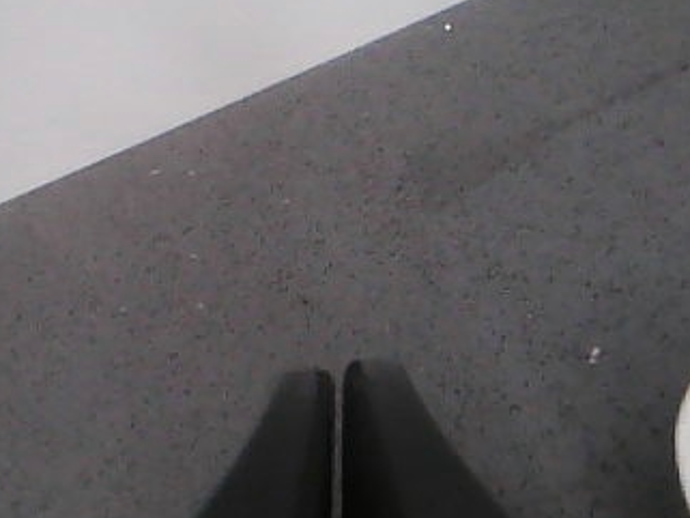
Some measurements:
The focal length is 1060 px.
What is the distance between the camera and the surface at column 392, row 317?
about 433 millimetres

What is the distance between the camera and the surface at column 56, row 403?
about 459 millimetres

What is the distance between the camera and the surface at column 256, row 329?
about 453 millimetres

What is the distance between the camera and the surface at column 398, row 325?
about 428 millimetres

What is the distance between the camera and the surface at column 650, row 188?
about 438 millimetres

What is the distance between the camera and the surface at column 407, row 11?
about 590 millimetres

